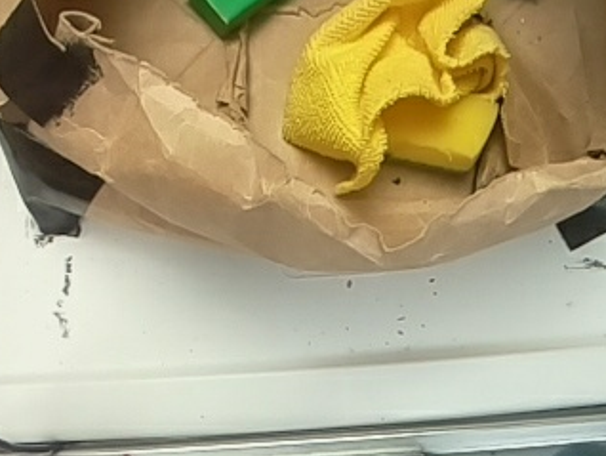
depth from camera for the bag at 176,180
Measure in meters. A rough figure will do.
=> about 0.17 m
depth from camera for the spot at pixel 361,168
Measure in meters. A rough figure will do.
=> about 0.25 m
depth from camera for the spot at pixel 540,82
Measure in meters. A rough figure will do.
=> about 0.29 m
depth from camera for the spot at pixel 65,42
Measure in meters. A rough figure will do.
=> about 0.16 m
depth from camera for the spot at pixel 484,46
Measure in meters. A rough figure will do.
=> about 0.24 m
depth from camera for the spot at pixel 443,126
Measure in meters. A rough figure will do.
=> about 0.26 m
